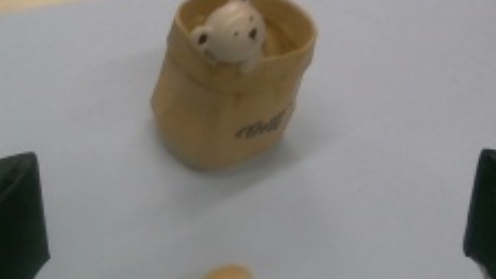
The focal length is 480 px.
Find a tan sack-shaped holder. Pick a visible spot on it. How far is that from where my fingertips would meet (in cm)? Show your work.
Where the fingertips would meet: pixel (249, 172), depth ≈ 11.4 cm
Tan sack-shaped holder: pixel (222, 106), depth ≈ 24.1 cm
Forward = object depth − fingertip depth = 24.1 − 11.4 = 12.7 cm
Right of the fingertips ≈ -0.3 cm
Down from the fingertips ≈ -2.5 cm
Distance = √(forward² + right² + down²) = √(12.7² + (-0.3)² + (-2.5)²) = 12.9 cm
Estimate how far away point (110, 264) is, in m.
0.228
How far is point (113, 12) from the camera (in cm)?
37.4
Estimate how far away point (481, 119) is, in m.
0.341
